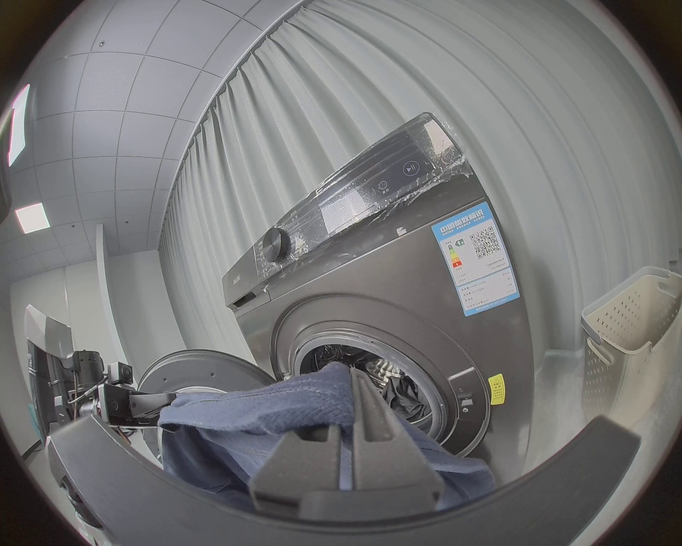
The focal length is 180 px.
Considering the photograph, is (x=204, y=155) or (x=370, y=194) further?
(x=204, y=155)

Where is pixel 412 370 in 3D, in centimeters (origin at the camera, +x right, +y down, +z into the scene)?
(10.1, 14.0, 23.3)

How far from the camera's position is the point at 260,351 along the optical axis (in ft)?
1.410

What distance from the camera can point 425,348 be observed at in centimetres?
22.4

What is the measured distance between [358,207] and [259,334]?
1.226 ft

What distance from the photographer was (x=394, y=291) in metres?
0.224

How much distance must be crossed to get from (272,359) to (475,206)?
19.34 inches

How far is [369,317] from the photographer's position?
25.9 centimetres

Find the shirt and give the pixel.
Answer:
(285,405)

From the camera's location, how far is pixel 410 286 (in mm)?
212

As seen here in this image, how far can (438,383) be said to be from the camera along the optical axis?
0.730 feet

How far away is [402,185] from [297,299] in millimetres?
239

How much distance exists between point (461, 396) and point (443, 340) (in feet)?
0.334

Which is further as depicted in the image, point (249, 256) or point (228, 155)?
point (228, 155)

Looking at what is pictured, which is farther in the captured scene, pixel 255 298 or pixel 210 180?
pixel 210 180

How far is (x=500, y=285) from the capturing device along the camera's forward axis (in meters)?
0.160

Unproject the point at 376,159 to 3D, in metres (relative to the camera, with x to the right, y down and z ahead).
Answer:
(0.042, -0.138, 0.201)

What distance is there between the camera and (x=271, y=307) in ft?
1.166
